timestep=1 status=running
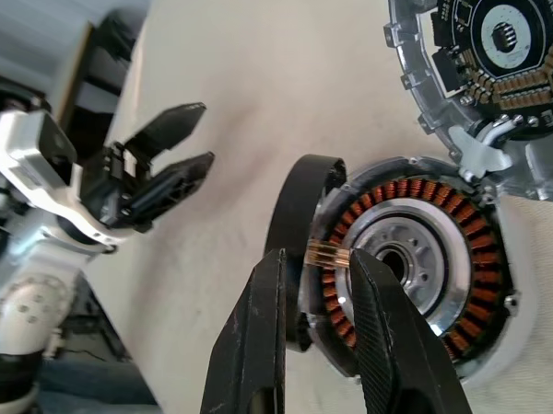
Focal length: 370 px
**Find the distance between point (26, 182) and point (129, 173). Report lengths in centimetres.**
The distance is about 6.3 centimeters.

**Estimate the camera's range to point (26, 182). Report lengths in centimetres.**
Its depth is about 22.1 centimeters.

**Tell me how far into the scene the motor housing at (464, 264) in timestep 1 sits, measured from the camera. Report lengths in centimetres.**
12.4 centimeters from the camera.

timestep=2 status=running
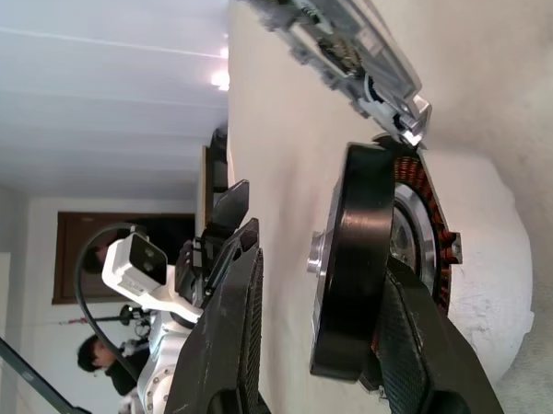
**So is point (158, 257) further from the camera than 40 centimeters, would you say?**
No.

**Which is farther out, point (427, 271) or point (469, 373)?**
Probably point (427, 271).

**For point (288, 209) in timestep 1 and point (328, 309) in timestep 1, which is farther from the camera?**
Point (328, 309) in timestep 1.

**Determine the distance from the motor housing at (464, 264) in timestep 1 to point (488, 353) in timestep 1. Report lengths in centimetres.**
About 2.8 centimeters apart.

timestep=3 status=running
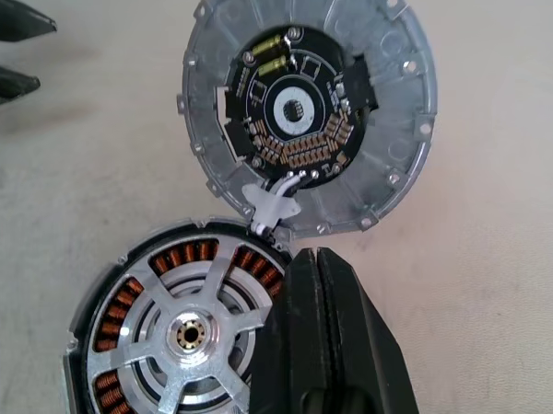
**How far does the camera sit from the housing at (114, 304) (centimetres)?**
Roughly 11.2 centimeters.

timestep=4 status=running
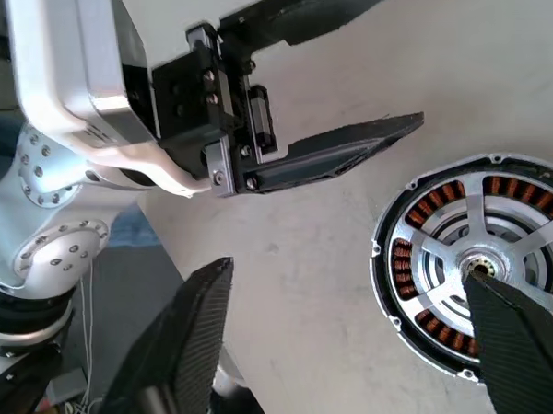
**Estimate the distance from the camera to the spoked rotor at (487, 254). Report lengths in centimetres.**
Maybe 16.0 centimeters.

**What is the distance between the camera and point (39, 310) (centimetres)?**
The depth is 21.9 centimeters.

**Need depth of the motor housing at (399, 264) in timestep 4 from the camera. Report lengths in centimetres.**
Around 18.5 centimeters.

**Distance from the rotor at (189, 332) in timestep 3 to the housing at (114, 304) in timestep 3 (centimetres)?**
Close to 2.6 centimeters.

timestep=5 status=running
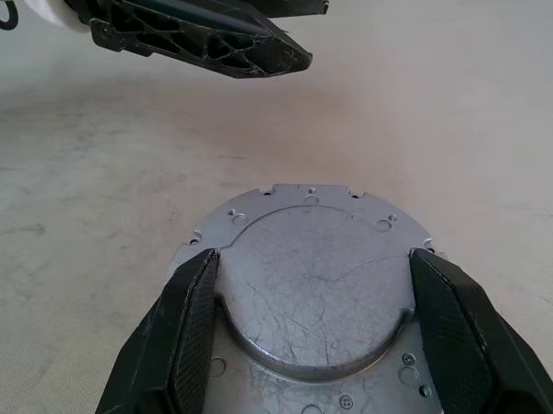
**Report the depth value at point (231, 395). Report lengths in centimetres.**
Somewhere near 8.3 centimeters.

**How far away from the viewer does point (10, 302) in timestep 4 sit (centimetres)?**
I'd say 21.0 centimeters.

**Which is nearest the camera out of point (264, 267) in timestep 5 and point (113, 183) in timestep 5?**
I'd say point (264, 267) in timestep 5.

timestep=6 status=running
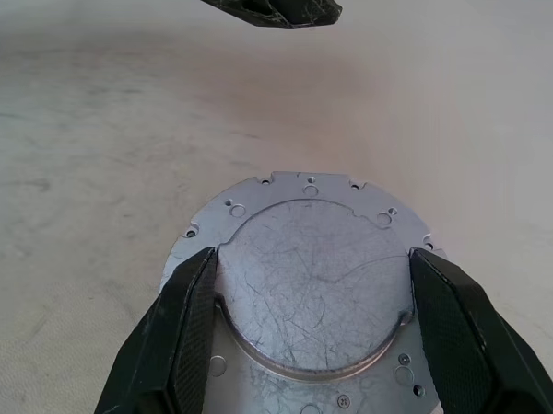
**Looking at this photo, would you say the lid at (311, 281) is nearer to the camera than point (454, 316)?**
No.

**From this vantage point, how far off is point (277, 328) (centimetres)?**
Maybe 9.4 centimeters.

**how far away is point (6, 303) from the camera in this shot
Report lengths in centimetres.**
The depth is 13.6 centimeters.

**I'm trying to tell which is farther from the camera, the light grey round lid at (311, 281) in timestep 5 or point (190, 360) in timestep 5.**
My answer is the light grey round lid at (311, 281) in timestep 5.

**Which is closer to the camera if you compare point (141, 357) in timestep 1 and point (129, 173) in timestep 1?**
The closer one is point (129, 173) in timestep 1.

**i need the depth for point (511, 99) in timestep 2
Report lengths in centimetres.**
11.7 centimeters.

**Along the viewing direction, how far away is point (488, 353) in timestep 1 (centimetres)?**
About 11.2 centimeters from the camera.

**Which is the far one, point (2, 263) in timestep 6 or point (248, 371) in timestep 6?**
Point (2, 263) in timestep 6, I'd say.

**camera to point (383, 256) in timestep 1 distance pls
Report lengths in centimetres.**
14.6 centimeters from the camera.

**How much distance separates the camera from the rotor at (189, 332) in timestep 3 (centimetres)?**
Roughly 10.7 centimeters from the viewpoint.

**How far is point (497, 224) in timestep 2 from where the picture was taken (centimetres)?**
It's about 10.5 centimeters away.

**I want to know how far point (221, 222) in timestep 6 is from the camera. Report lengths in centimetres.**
Estimated at 11.3 centimeters.

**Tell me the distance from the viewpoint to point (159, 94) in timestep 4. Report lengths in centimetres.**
The depth is 13.3 centimeters.

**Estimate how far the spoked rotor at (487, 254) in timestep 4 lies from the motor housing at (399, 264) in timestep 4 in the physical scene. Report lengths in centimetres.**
That's roughly 4.0 centimeters.

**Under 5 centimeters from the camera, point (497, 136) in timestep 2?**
No.

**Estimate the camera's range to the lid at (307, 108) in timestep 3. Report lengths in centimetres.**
About 11.5 centimeters from the camera.

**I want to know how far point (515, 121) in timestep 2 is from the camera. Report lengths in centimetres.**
The camera is 11.4 centimeters from point (515, 121) in timestep 2.

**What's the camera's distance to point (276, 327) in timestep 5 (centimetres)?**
8.8 centimeters, roughly.

